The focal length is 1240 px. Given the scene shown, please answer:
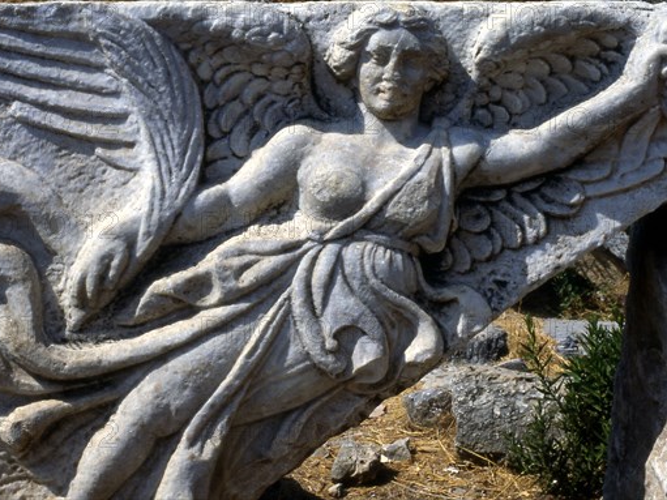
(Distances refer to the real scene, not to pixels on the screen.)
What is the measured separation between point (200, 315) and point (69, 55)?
0.71 meters

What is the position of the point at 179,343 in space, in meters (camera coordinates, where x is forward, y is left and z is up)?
(2.98, 0.37, -0.23)

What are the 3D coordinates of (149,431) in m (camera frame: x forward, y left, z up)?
(2.98, 0.44, -0.44)

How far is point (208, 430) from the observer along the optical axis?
3.00 m

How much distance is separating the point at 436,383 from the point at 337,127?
1.99 metres

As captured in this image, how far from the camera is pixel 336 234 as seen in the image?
9.89 feet

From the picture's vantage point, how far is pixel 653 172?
125 inches

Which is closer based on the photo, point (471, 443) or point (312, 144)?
point (312, 144)

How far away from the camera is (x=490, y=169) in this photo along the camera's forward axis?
311cm

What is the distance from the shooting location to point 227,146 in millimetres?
3073

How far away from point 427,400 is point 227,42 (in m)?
2.10

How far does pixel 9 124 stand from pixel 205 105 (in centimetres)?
48

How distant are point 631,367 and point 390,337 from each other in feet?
3.01

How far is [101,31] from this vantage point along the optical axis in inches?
118

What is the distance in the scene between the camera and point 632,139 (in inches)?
125

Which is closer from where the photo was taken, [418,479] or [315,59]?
[315,59]

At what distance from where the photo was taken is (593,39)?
314 centimetres

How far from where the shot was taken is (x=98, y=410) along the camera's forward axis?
3.02m

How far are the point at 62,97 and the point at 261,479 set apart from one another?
1074mm

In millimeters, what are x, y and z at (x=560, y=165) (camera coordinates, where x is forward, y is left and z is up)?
(3155, -578, 216)

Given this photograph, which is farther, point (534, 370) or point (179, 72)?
point (534, 370)
